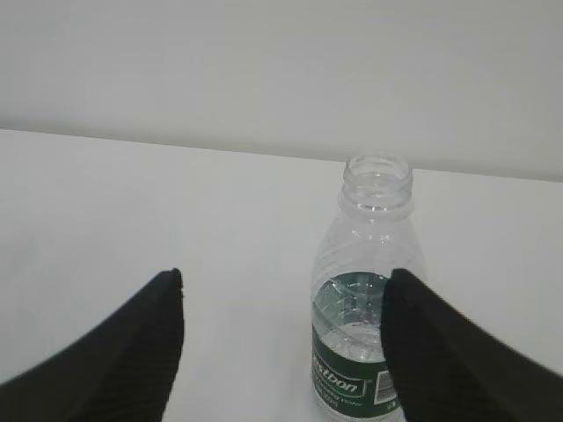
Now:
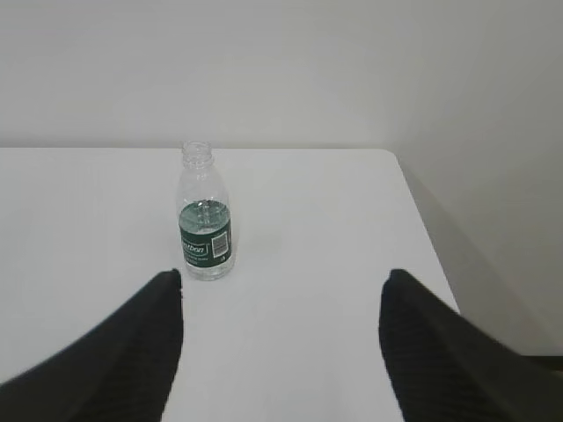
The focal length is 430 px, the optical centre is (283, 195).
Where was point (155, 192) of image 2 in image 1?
[274, 229]
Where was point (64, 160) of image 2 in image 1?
[164, 168]
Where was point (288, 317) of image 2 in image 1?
out of view
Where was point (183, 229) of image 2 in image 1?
[320, 339]
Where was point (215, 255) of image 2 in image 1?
[377, 400]
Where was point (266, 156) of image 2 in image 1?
[449, 189]
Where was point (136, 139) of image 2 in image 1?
[259, 147]
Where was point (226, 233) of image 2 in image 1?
hidden
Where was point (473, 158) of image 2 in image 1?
out of view
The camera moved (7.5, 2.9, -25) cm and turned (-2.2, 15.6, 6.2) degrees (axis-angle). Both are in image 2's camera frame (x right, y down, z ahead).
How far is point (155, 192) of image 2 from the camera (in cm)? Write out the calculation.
Match in image 1: (274, 229)
Lens distortion: small
Corrected for the turn = (274, 229) rotated by (2.2, -15.6, -6.2) degrees = (157, 221)
Disparity in y = 221 − 192 = 29 px
Pixels from centre = 221 − 195 = 26 px
Depth = (focal length × move down − pixels from centre × move ahead) ÷ disparity = (430 × 2.9 − 26 × (-25)) ÷ 29 = (1247 − (-650)) ÷ 29 = 1897 ÷ 29 = 65.4 cm
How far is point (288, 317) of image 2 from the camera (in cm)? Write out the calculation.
Match in image 1: out of view, so can't triangulate
Estimated depth ≈ 47.7 cm
